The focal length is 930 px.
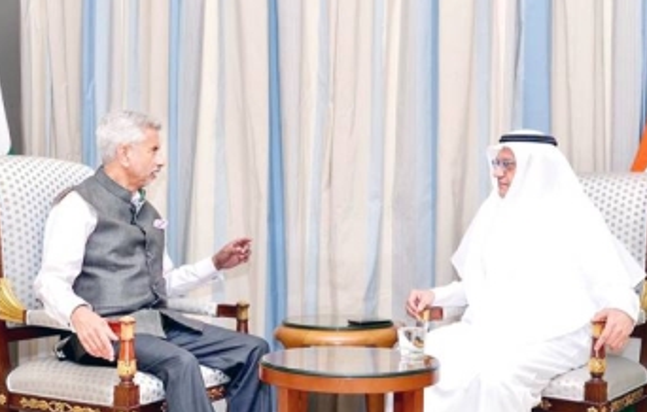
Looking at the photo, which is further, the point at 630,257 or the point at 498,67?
the point at 498,67

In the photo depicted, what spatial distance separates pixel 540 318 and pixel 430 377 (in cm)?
77

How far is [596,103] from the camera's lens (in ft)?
12.2

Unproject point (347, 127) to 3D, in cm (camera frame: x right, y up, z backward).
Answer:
(10, 32, -388)

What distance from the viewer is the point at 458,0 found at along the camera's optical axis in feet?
12.5

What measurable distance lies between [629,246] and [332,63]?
1.42 m

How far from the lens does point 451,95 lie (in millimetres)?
3821

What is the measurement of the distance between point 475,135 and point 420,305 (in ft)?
3.06

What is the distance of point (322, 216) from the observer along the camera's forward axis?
3903 millimetres

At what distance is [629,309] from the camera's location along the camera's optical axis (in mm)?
2917

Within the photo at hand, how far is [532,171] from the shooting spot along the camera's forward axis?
3144mm

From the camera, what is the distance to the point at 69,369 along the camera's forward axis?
2800 mm

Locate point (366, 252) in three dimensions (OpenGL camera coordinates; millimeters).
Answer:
(178, -194, -3876)

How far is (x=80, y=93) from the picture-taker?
4085 millimetres

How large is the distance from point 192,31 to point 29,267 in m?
1.39

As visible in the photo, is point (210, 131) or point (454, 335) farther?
point (210, 131)

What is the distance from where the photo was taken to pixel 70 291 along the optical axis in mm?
2730

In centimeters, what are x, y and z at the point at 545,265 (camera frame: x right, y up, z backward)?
(74, -20, -310)

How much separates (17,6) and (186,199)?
1197 mm

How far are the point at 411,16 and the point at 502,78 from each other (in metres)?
0.45

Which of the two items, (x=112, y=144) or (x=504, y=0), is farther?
(x=504, y=0)
